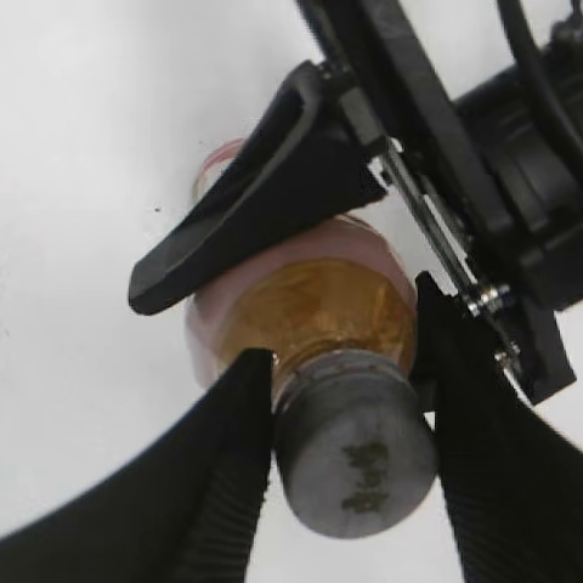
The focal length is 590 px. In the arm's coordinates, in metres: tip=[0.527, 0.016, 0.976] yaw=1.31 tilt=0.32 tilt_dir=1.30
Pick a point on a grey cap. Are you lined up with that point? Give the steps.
Grey cap: at (356, 468)
Where the gripper would land: (356, 394)
Error right in the image ≈ -0.007 m
Error up in the image ≈ -0.001 m
Image right, in the arm's axes = (cos(yaw), sin(yaw)) = (cos(1.31), sin(1.31)) = (0.258, 0.966)
Image up, in the arm's axes = (-sin(yaw), cos(yaw)) = (-0.966, 0.258)
Move = error right × image right + error up × image up = -0.007 × (0.258, 0.966) + (-0.001) × (-0.966, 0.258) = (-0.001, -0.007) m
New position = tip + move = (0.527, 0.016) + (-0.001, -0.007) = (0.526, 0.009) m
Length of the move = √((-0.001)² + (-0.007)²) = 0.007 m
Lined up (within 0.02 m)? 0.007 < 0.02, so yes
